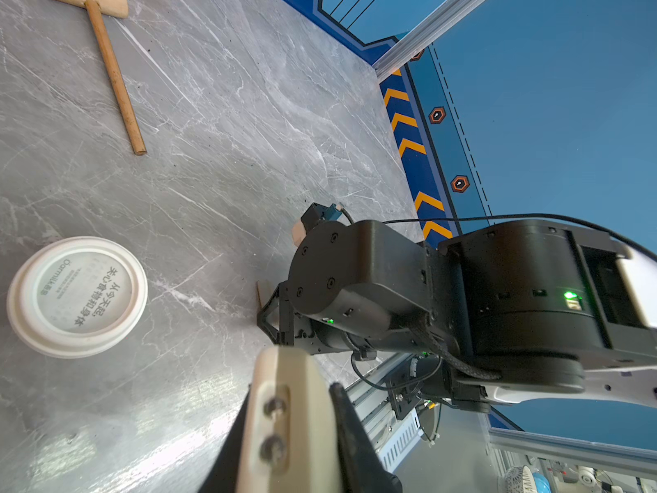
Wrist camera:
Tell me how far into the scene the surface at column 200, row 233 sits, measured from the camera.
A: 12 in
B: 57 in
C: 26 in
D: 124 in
A: 12 in
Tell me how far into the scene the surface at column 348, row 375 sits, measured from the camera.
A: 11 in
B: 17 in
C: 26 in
B: 17 in
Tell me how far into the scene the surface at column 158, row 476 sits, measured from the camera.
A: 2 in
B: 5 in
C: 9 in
C: 9 in
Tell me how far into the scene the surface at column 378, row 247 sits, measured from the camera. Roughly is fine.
6 in
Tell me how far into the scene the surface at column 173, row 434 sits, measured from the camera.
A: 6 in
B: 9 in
B: 9 in
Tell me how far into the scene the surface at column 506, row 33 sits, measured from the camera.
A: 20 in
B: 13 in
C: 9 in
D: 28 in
D: 28 in
